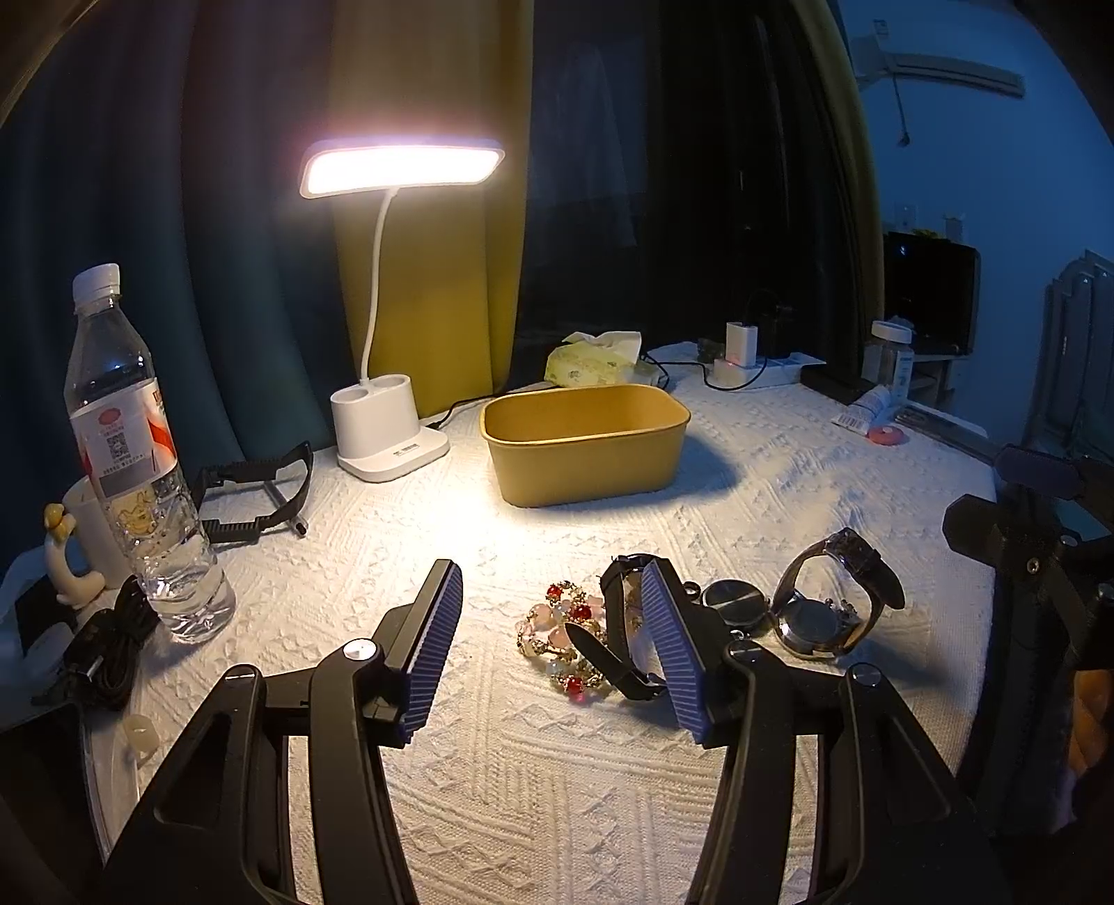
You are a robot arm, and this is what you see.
Need depth of the black-strap watch near (814,630) from the camera. Tell me briefly.

Somewhere near 17.7 cm.

How much is the width of the yellow box? Tell me briefly.

Maybe 14.5 cm.

How far from the desk lamp near (381,438) is the black-strap watch near (814,630)? Tell me briefly.

The distance is about 39.2 cm.

